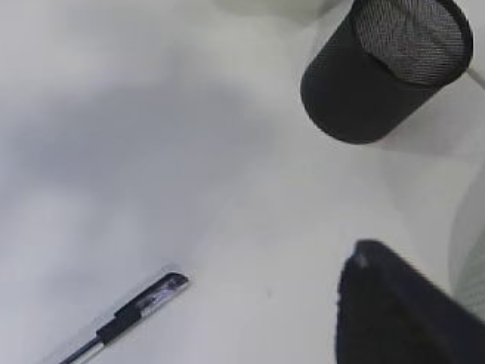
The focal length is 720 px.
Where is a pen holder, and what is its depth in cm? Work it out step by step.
Location: (402, 43)
Opposite edges: (309, 114), (451, 0)
Size in pixels = sqrt((451 - 309)^2 + (114 - 0)^2) = 182 px
Actual size ≈ 12.6 cm
Depth = focal length * actual size / size in pixels = 720 * 12.6 / 182 = 49.8 cm
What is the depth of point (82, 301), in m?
0.470
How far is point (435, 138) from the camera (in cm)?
56.0
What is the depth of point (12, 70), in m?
0.533
